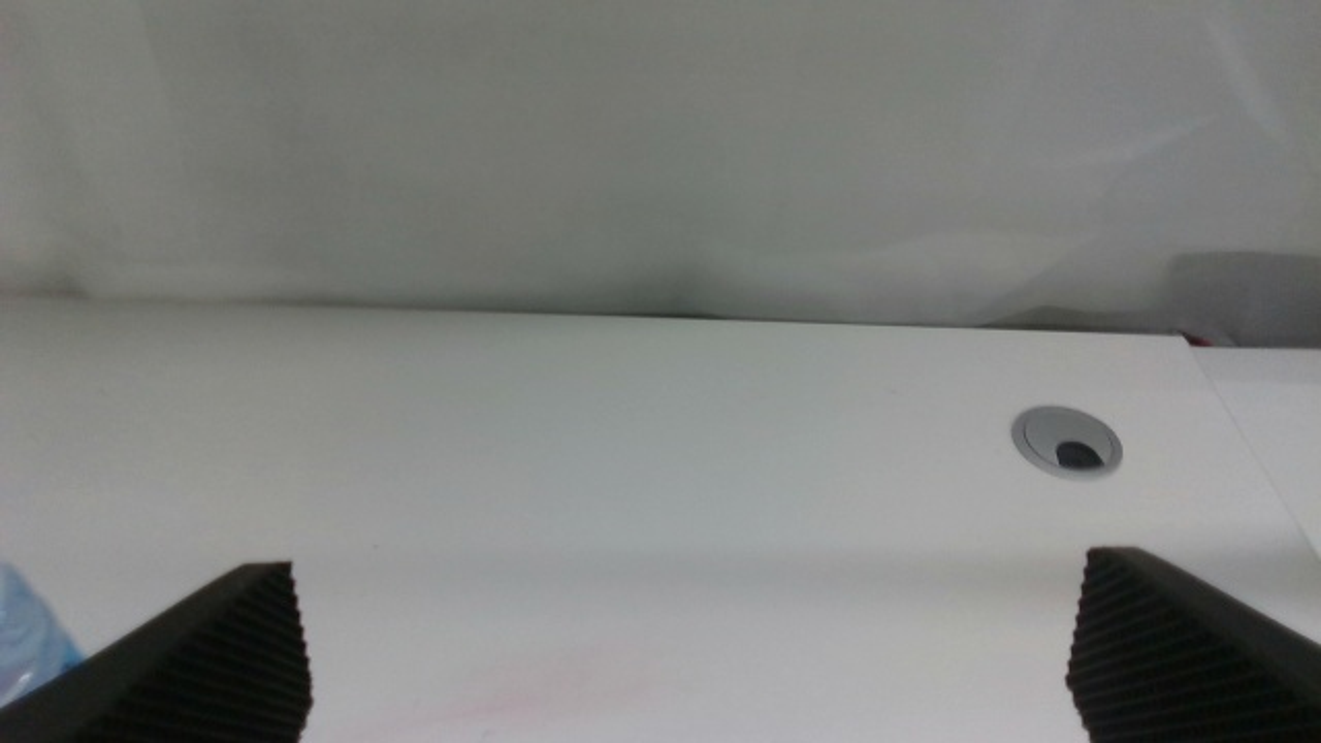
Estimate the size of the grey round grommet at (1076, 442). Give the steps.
Actual size ≈ 5.7 cm
Endpoints: (1014, 442), (1119, 442)
Apparent size = 1119 − 1014 = 105 px
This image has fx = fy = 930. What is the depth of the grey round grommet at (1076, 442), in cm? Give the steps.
Depth = focal length × actual size ÷ apparent size = 930 × 5.7 ÷ 105 = 50.5 cm
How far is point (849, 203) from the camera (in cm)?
56.8
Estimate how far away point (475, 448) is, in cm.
50.2
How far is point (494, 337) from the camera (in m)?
0.58
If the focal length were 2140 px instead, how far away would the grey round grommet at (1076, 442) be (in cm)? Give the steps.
Depth = focal length × actual size ÷ apparent size = 2140 × 5.7 ÷ 105 = 116.2 cm
